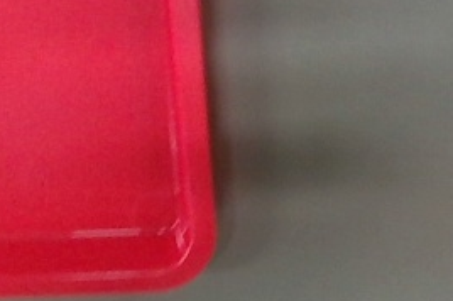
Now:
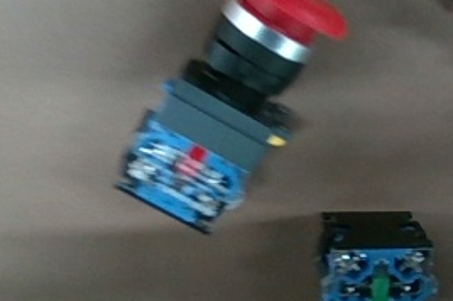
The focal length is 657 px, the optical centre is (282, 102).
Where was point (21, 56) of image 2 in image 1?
out of view
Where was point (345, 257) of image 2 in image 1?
out of view
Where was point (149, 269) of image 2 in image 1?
out of view
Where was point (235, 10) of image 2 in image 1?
out of view
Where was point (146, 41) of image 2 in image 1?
out of view
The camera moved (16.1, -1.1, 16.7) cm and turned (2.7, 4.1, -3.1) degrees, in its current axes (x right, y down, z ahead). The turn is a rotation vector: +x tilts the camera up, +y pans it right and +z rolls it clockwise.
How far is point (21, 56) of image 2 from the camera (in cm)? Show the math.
In image 1: out of view, so can't triangulate
Depth ≈ 20.8 cm
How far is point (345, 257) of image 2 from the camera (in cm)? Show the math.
In image 1: out of view, so can't triangulate
Depth ≈ 20.7 cm
